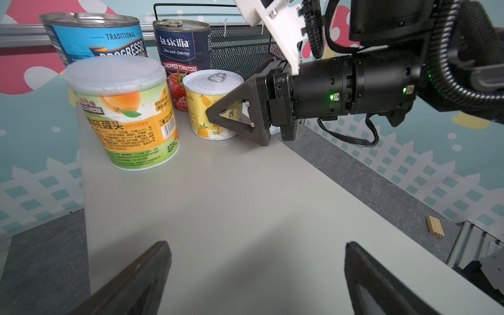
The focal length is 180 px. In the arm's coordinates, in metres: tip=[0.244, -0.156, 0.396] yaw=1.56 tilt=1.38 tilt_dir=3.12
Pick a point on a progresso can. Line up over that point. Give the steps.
Progresso can: pixel (84, 35)
Spot straight below the gripper: (250, 283)
Gap right in the image ≈ -0.164 m
Gap up in the image ≈ 0.154 m
Image right, in the arm's axes = (cos(yaw), sin(yaw)) = (cos(1.56), sin(1.56)) = (0.011, 1.000)
Image up, in the arm's axes = (-sin(yaw), cos(yaw)) = (-1.000, 0.011)
Move = gap right * image right + gap up * image up = -0.164 * (0.011, 1.000) + 0.154 * (-1.000, 0.011) = (-0.156, -0.162) m
Target = tip + move = (0.244, -0.156) + (-0.156, -0.162) = (0.088, -0.318) m
Distance to move = sqrt((-0.156)^2 + (-0.162)^2) = 0.225 m
Lined up before moving (within 0.02 m)? 0.225 >= 0.02, so no
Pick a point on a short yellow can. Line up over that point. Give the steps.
Short yellow can: pixel (207, 84)
Spot straight below the gripper: (250, 283)
Gap right in the image ≈ -0.056 m
Gap up in the image ≈ 0.170 m
Image right, in the arm's axes = (cos(yaw), sin(yaw)) = (cos(1.56), sin(1.56)) = (0.011, 1.000)
Image up, in the arm's axes = (-sin(yaw), cos(yaw)) = (-1.000, 0.011)
Move = gap right * image right + gap up * image up = -0.056 * (0.011, 1.000) + 0.170 * (-1.000, 0.011) = (-0.171, -0.054) m
Target = tip + move = (0.244, -0.156) + (-0.171, -0.054) = (0.073, -0.210) m
Distance to move = sqrt((-0.171)^2 + (-0.054)^2) = 0.179 m
Lined up before moving (within 0.02 m)? 0.179 >= 0.02, so no
